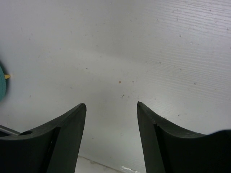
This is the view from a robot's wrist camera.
Input: What's the straight-line gap from fingertip to the cup at pixel [2, 86]? Answer in cm.
Output: 30.9
